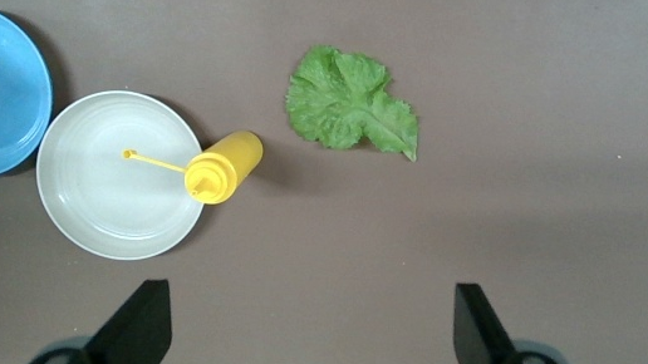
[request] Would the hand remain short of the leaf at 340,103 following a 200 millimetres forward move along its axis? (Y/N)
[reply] Y
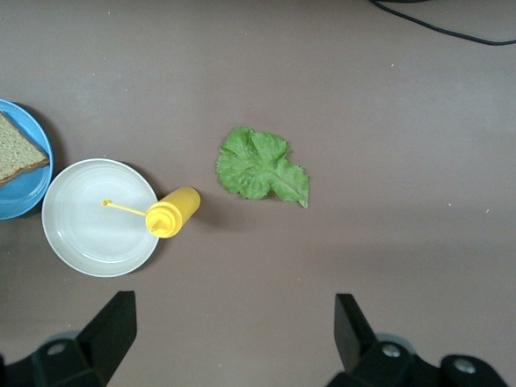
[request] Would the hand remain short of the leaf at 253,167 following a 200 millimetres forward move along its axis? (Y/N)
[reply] Y
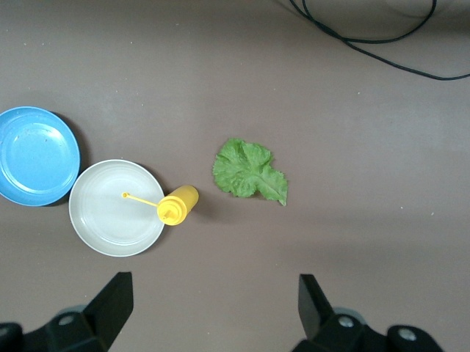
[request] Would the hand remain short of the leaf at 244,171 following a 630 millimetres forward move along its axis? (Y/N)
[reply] N
